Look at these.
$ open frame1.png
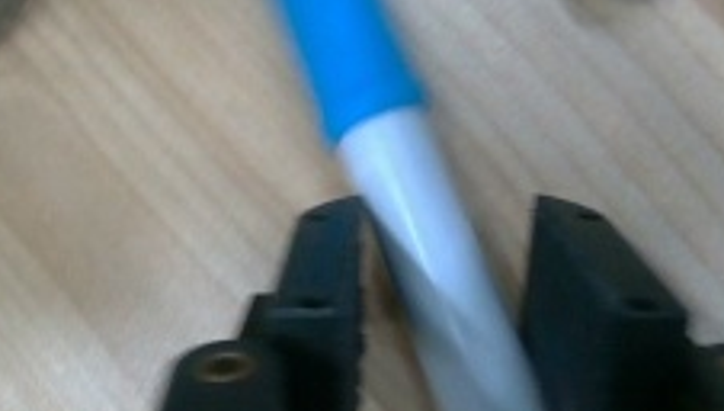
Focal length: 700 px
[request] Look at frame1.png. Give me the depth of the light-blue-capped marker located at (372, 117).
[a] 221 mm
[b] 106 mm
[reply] [b] 106 mm
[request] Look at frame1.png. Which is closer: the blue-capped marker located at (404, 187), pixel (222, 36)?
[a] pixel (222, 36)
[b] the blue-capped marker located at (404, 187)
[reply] [b] the blue-capped marker located at (404, 187)
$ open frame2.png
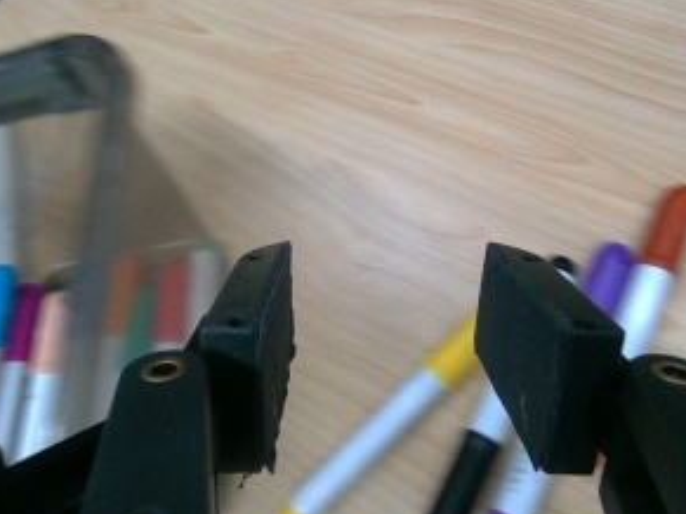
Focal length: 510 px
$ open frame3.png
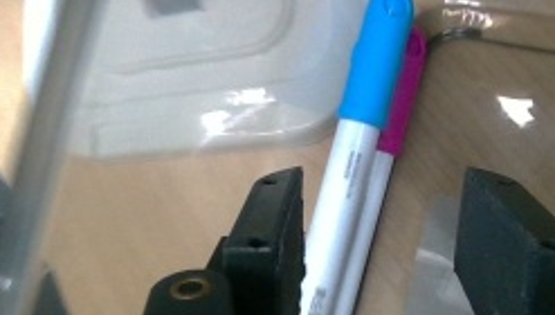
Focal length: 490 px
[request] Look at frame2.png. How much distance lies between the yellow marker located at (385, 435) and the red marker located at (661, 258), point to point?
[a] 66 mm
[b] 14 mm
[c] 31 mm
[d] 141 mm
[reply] [d] 141 mm
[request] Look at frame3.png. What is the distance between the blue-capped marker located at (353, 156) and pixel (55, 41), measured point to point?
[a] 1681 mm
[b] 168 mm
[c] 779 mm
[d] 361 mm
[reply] [b] 168 mm
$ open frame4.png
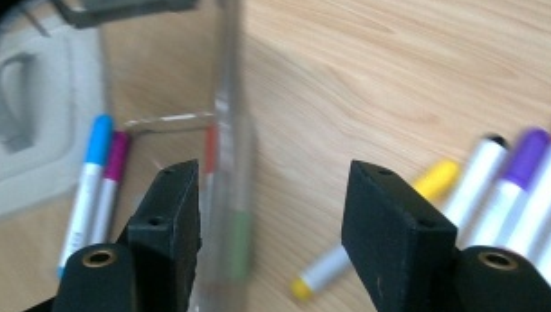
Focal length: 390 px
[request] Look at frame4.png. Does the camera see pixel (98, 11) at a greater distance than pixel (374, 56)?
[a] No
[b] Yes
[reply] [a] No
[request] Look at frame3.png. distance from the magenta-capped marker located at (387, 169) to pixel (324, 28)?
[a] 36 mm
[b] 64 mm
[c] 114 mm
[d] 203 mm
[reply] [b] 64 mm
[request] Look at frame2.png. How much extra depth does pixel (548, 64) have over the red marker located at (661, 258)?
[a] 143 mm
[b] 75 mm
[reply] [b] 75 mm
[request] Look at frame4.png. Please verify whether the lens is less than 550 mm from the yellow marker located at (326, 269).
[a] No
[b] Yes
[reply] [b] Yes
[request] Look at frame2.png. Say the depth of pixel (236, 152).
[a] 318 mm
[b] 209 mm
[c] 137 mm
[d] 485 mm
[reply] [a] 318 mm
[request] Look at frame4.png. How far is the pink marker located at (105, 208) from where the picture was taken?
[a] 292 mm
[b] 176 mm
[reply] [a] 292 mm
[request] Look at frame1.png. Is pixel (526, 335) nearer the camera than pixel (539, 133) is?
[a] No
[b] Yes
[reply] [b] Yes
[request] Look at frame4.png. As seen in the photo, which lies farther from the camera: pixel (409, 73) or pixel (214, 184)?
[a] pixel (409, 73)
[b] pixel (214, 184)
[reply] [a] pixel (409, 73)
